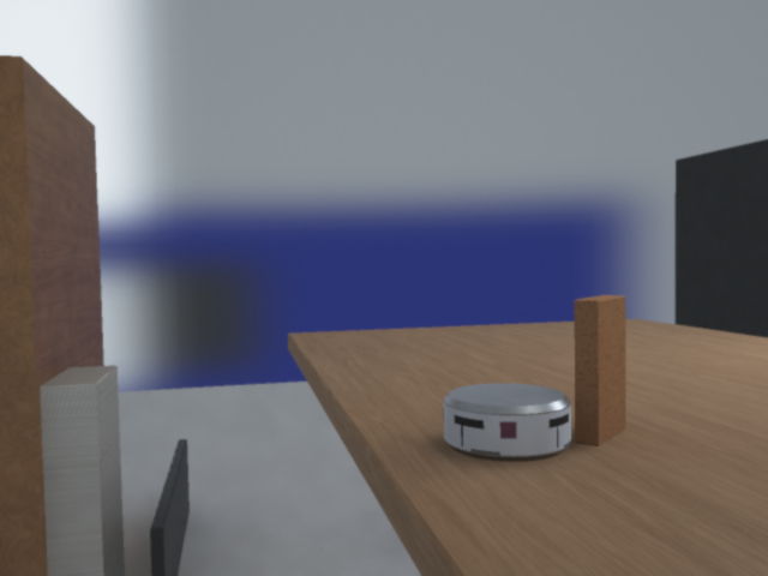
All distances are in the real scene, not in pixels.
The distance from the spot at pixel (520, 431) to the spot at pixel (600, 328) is 9.3 centimeters.
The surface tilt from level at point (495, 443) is 90°.
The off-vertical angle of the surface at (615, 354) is 0°.
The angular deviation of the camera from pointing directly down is 87°.
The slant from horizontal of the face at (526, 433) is 90°.
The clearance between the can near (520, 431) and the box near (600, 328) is 0.5 centimeters.
